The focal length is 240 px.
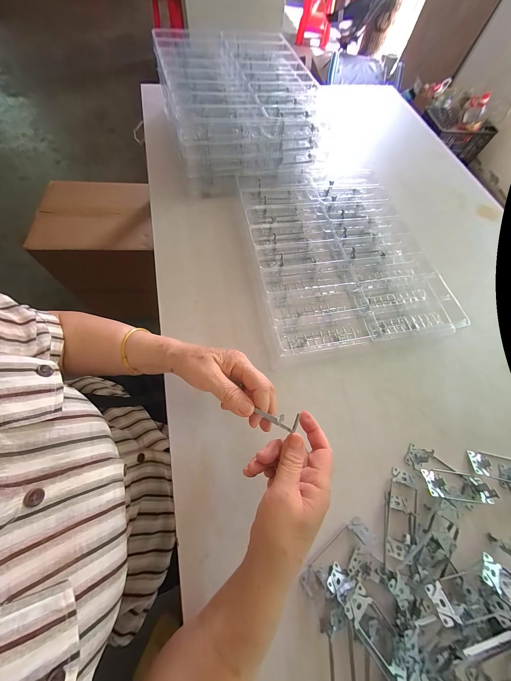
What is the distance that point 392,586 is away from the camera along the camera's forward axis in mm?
277

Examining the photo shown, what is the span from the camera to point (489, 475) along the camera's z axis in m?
0.345

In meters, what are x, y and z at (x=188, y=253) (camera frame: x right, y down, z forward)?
(-0.145, -0.188, 0.508)

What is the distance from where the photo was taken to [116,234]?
0.821 metres

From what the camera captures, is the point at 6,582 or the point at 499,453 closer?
the point at 6,582

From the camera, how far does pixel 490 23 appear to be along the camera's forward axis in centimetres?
145.8

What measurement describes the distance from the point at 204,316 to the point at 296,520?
337 mm

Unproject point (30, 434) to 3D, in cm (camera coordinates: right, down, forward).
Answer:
(-18.9, 7.9, 19.8)

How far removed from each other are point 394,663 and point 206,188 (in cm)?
79.0

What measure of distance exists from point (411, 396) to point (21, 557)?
493mm

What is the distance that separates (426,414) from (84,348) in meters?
0.534

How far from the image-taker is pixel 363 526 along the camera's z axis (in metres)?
0.314

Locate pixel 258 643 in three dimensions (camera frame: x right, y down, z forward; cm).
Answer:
(0.3, 26.0, 20.2)

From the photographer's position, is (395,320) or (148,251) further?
(148,251)

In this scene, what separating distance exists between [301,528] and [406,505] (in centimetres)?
21.3

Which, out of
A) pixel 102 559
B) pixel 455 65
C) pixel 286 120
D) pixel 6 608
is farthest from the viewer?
pixel 455 65

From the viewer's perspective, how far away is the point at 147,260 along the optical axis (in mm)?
861

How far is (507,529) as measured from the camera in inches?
12.58

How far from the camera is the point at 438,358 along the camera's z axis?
1.395 feet

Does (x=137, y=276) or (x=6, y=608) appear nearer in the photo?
(x=6, y=608)

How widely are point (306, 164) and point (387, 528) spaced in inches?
27.57

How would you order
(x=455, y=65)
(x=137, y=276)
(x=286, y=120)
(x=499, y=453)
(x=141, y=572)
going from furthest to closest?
(x=455, y=65), (x=137, y=276), (x=286, y=120), (x=499, y=453), (x=141, y=572)

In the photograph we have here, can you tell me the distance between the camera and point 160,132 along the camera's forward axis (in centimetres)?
62.7
